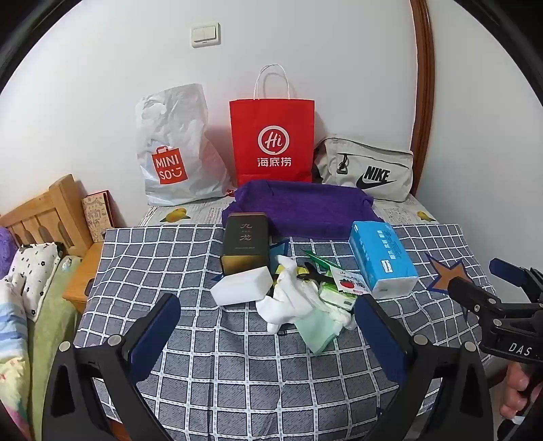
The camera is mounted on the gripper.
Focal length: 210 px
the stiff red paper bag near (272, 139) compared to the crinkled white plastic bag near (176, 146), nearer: crinkled white plastic bag
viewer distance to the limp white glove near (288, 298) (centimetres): 26.2
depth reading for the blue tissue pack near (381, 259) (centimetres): 31.0
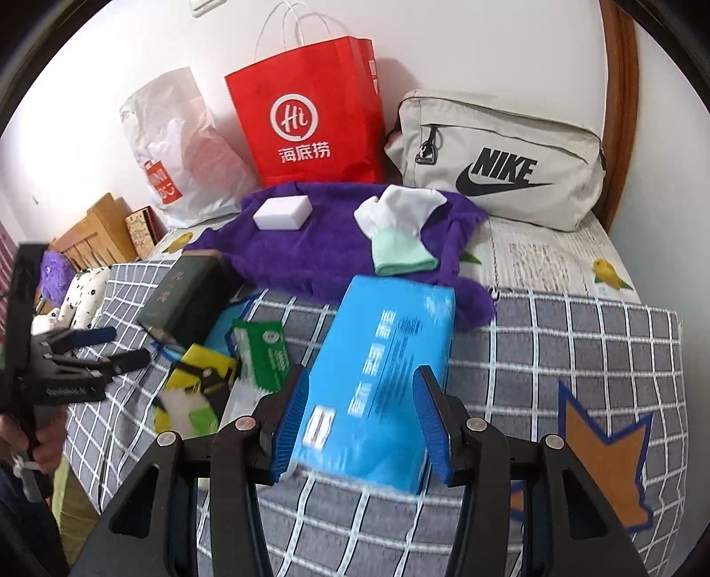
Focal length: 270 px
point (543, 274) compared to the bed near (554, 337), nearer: bed near (554, 337)
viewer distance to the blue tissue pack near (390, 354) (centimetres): 17.6
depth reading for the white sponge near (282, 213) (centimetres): 37.6
